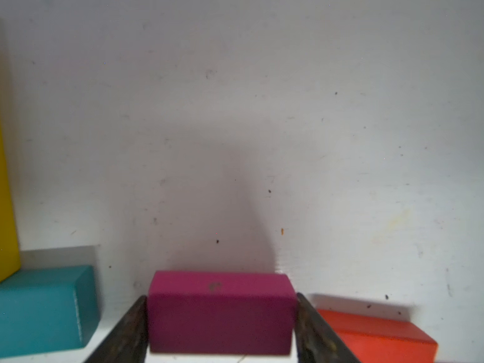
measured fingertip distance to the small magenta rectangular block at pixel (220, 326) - 13 mm
